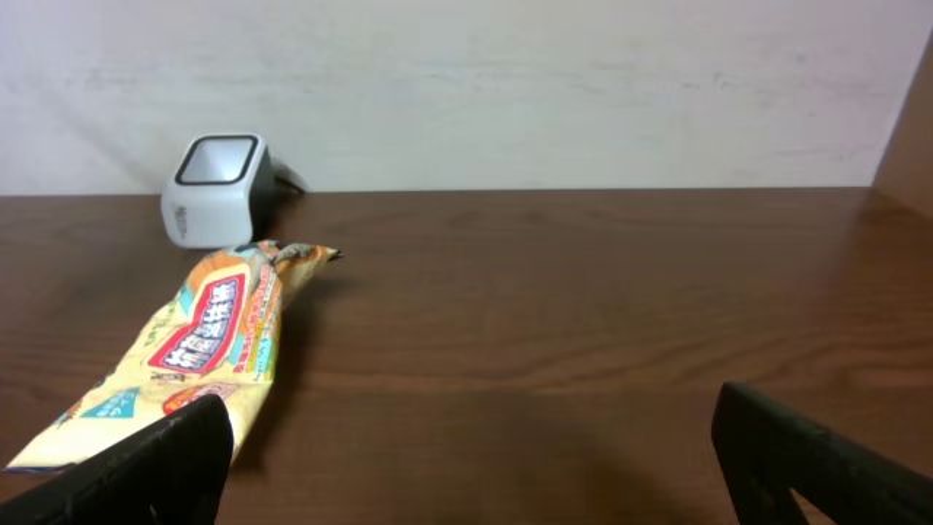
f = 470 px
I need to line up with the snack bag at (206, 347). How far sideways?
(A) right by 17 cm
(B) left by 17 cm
(B)
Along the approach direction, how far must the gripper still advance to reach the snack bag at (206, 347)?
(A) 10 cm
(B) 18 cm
(B)
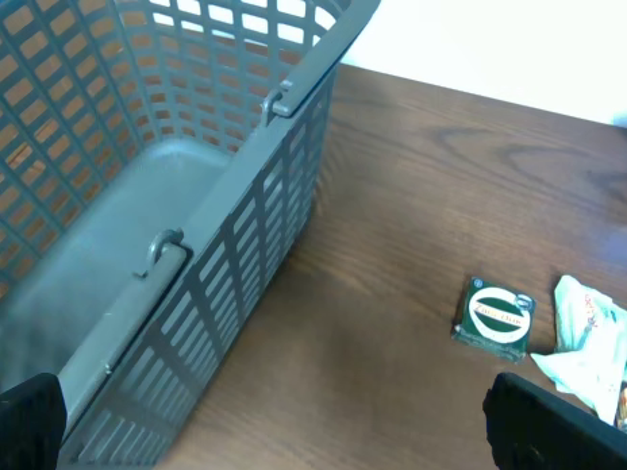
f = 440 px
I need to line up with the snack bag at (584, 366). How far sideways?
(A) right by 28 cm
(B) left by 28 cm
(A)
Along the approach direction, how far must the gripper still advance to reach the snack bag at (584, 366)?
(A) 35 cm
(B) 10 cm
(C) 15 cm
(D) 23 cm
(D)
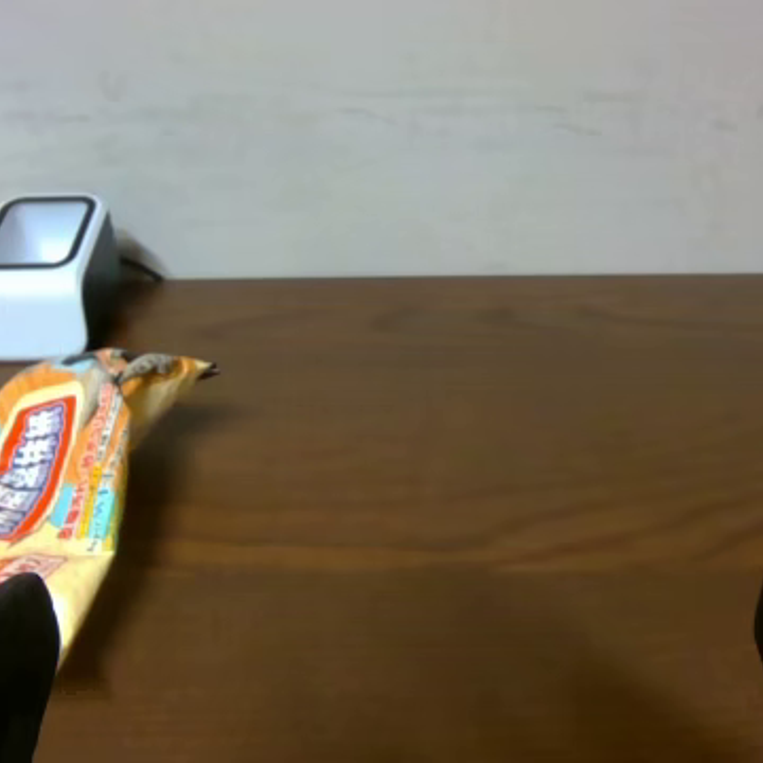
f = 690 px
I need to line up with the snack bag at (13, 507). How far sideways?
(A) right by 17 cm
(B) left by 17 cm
(B)
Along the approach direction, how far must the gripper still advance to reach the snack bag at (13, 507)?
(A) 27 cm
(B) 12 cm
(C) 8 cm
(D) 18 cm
(D)
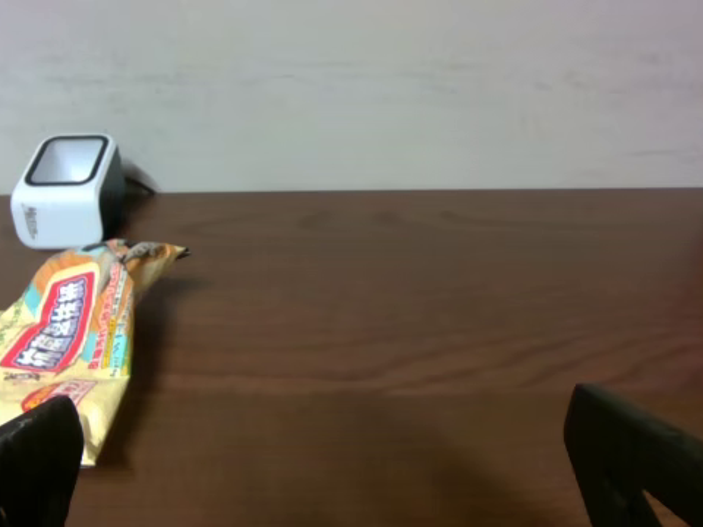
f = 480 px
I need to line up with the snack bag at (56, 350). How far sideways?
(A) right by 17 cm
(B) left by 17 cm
(B)
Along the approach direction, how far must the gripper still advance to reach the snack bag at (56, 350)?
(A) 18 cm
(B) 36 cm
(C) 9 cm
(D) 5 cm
(A)
